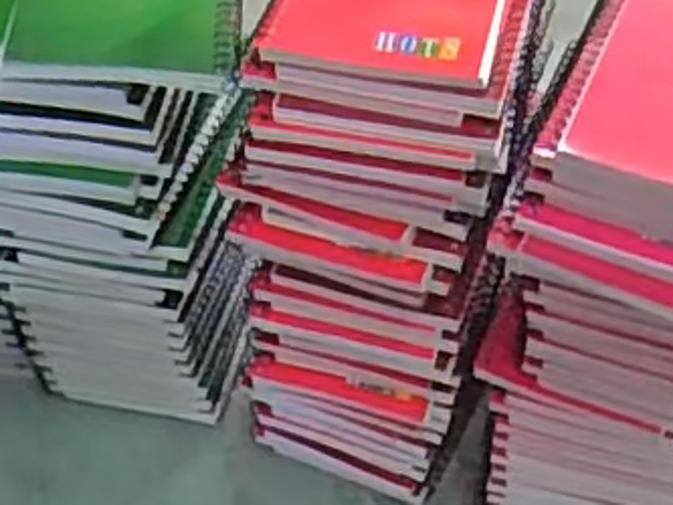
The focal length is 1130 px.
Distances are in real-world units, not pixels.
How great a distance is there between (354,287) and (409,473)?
0.386ft

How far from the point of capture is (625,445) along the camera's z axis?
0.465 meters

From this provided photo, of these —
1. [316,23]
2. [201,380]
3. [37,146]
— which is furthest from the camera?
[201,380]

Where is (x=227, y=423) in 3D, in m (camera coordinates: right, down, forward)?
(-0.056, 0.088, 0.587)

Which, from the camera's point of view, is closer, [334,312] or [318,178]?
[318,178]

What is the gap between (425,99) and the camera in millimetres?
396

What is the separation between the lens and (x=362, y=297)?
464mm

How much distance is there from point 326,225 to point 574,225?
10.1 cm

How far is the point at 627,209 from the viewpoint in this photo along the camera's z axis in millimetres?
382

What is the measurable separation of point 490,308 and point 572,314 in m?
0.057

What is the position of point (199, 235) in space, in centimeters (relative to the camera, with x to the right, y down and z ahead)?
(-6.0, -0.8, 49.5)

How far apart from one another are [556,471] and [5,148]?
0.888 ft

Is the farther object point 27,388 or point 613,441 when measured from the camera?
point 27,388

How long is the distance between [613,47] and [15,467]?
36.4 cm

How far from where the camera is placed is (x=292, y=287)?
1.553 feet

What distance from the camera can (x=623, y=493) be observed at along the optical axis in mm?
486

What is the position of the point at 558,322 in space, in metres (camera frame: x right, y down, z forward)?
(0.084, 0.026, 0.427)

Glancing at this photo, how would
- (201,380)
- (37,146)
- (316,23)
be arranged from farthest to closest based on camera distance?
(201,380)
(37,146)
(316,23)

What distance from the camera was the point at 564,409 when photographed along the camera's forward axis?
46.9 centimetres

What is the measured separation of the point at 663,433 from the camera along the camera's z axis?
45.2 centimetres

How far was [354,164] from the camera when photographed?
416 millimetres

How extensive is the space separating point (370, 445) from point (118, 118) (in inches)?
7.88

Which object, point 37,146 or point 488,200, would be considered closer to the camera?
point 488,200
